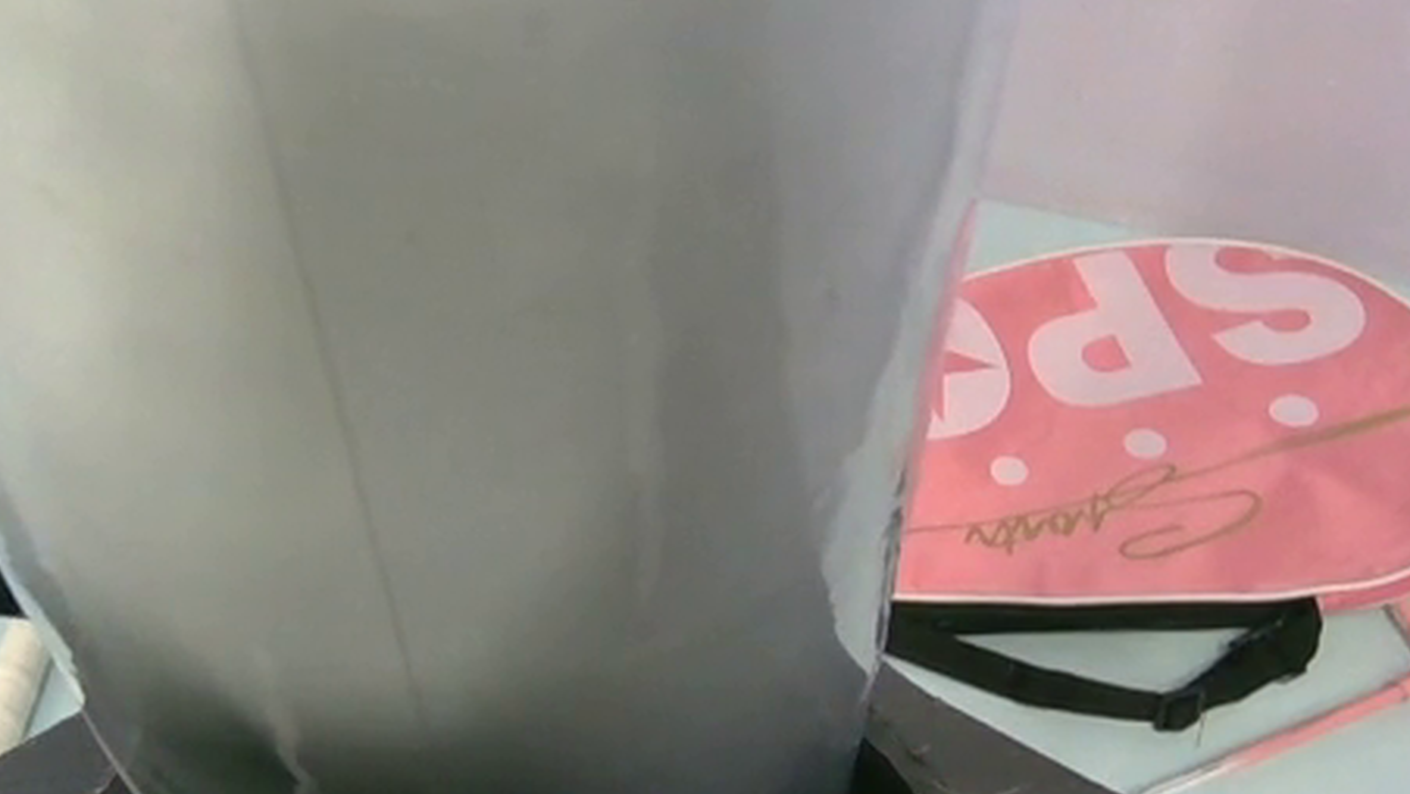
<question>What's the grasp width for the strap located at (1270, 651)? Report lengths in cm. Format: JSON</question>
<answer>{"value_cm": 5.0}</answer>
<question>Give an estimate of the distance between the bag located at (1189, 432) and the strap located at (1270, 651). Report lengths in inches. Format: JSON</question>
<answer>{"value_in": 4.7}</answer>
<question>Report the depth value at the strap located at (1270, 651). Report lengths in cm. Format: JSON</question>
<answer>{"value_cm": 52.9}</answer>
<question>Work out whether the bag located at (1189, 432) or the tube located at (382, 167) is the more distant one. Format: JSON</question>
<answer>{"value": "bag"}</answer>
